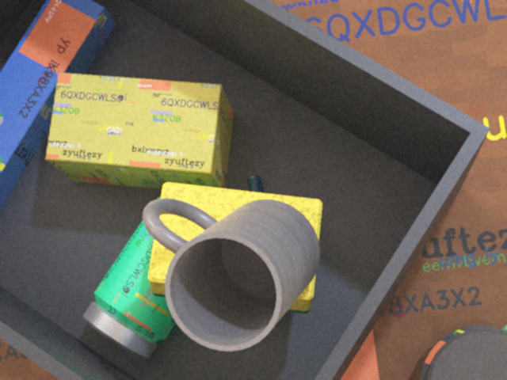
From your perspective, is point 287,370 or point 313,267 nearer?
point 313,267

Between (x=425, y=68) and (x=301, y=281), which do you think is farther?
(x=425, y=68)

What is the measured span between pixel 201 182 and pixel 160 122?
5.6cm

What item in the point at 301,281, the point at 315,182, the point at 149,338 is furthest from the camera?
the point at 315,182

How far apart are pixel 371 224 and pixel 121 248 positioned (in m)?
0.19

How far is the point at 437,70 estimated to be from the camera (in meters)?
0.78

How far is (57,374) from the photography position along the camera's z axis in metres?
0.59

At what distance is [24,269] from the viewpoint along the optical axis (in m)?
0.78

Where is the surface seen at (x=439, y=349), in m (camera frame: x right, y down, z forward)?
(0.111, 0.096, 0.606)

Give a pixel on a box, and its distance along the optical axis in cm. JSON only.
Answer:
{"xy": [140, 131], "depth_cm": 71.2}

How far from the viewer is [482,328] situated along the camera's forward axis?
0.61 m

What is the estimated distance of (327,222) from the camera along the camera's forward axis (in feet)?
2.50

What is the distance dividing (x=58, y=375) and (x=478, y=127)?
28.5cm

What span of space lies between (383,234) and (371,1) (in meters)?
0.19

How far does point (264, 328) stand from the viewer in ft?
1.82

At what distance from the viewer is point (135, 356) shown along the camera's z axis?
755 millimetres

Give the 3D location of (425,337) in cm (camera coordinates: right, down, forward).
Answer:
(12.5, 10.8, 73.9)

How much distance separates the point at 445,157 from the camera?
26.64 inches
